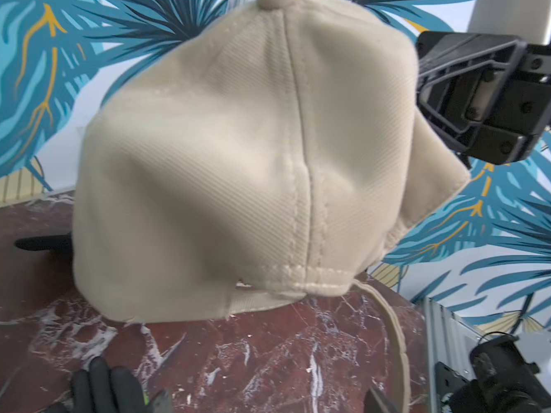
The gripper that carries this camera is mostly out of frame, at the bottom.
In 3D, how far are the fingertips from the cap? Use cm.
7.6 centimetres

